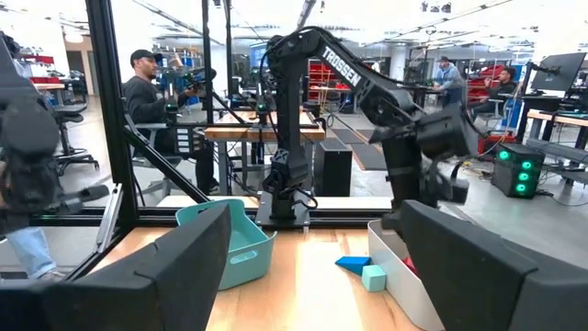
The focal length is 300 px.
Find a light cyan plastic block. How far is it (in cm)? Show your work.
Position in the image: (372, 275)
Opposite edges: (362, 278), (385, 278)
Size in the image = 385 − 362 = 23 px
Actual size ≈ 3.7 cm
Depth = focal length × actual size / size in the image = 300 × 3.7 / 23 = 48.3 cm
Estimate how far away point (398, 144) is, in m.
0.46
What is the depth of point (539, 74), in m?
3.46
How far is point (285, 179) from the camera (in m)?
0.67
